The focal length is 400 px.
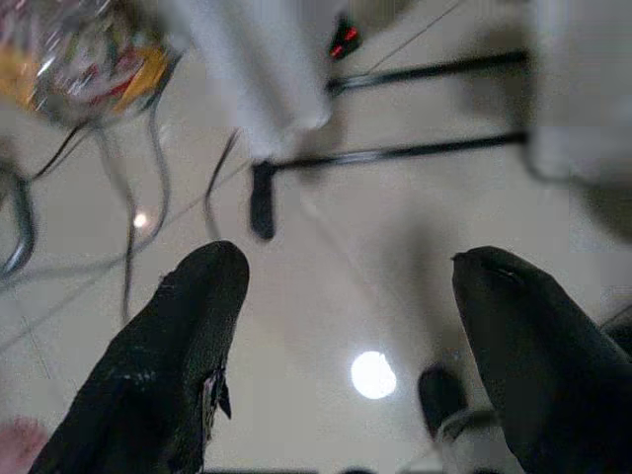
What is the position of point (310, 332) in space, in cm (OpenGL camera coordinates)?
(-1.2, -15.4, -65.9)

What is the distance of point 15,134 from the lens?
83.5 cm

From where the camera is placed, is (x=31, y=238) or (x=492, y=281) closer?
(x=492, y=281)

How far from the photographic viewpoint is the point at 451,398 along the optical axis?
59.6 cm

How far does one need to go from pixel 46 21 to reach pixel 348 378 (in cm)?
77.2

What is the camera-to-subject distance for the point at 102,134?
0.794 m

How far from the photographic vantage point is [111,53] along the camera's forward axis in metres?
0.710

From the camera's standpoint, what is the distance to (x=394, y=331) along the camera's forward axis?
0.640 meters

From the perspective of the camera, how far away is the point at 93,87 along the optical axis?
2.436ft

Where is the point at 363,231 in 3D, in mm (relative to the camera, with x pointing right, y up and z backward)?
(76, 11, -674)

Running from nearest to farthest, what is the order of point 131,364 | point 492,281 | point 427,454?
point 131,364 < point 492,281 < point 427,454

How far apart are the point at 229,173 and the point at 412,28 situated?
0.426 metres

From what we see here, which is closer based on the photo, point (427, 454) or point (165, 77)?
point (427, 454)

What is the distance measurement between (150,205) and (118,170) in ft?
0.350

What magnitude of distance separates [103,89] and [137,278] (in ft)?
1.199

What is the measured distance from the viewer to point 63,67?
69.3cm

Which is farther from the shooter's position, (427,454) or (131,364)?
(427,454)

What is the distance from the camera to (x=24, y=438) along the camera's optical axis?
2.298 ft

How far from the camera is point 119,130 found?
788 millimetres

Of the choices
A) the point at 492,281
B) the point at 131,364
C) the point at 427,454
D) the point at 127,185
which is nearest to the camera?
the point at 131,364

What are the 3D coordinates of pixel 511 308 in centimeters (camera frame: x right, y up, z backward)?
(3.7, -1.3, -7.6)

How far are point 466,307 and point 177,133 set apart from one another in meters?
0.762

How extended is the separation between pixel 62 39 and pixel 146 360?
32.24 inches
